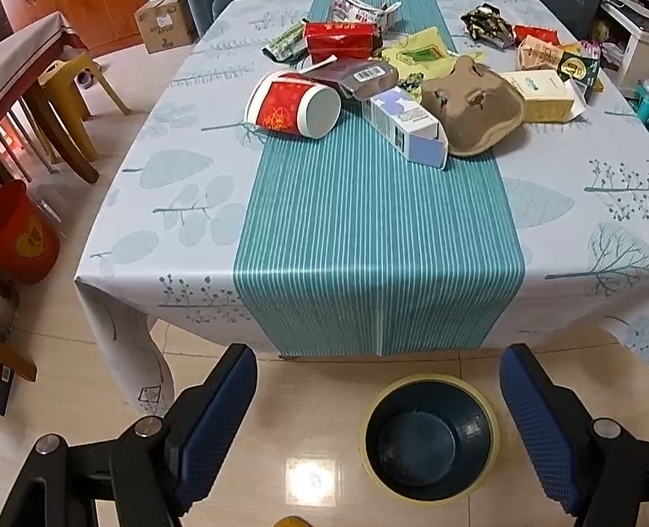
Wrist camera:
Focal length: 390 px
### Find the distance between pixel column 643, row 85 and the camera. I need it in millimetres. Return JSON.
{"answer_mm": 1157}

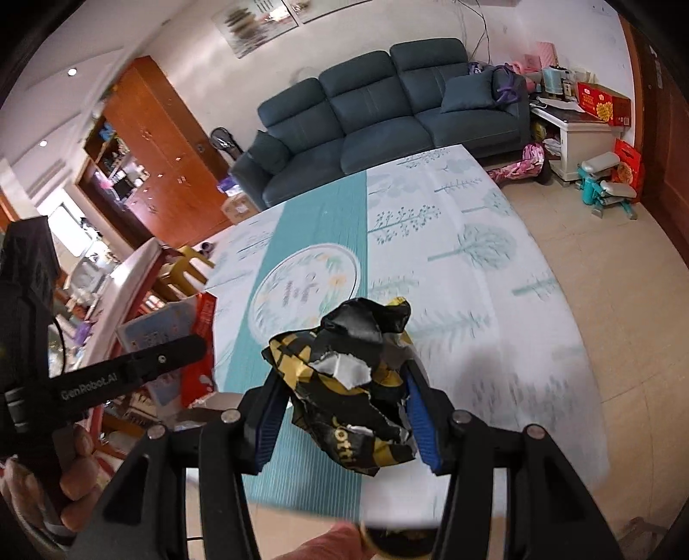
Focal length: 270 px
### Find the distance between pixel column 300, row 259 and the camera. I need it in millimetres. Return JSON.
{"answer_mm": 466}

